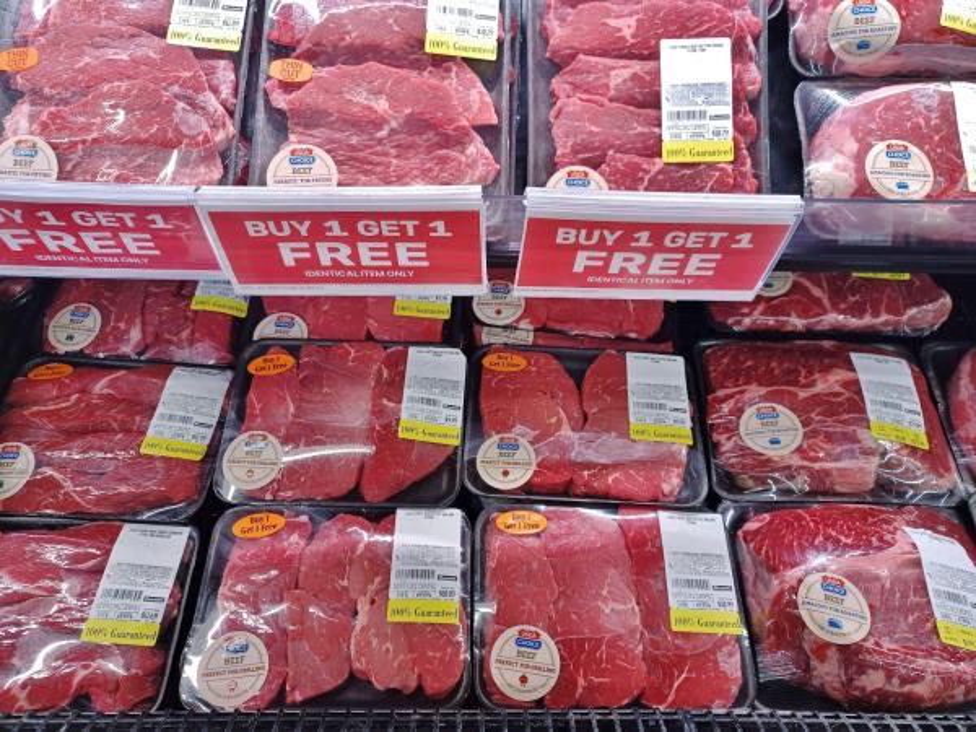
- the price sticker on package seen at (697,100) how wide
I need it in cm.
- The price sticker on package seen at (697,100): about 5.8 cm.
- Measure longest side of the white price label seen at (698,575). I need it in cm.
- Roughly 10.6 cm.
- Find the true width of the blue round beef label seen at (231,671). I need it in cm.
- About 6.6 cm across.
